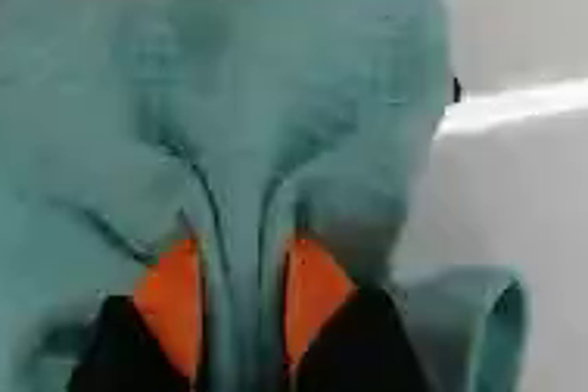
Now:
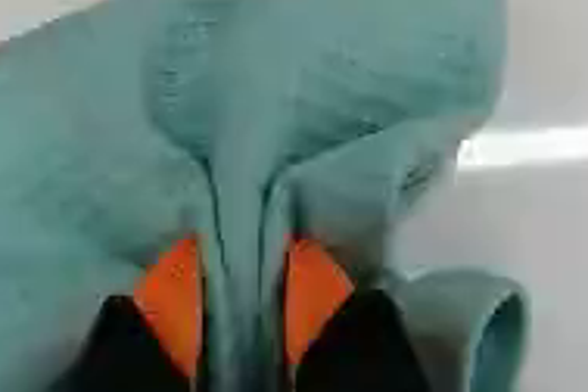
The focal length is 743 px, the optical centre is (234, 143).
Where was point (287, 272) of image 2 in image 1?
moved
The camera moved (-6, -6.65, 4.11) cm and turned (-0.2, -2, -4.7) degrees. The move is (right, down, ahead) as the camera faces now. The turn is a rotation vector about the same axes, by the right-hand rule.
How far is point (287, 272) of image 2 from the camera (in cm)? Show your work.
In image 1: it moved, so can't triangulate
Depth ≈ 14.7 cm
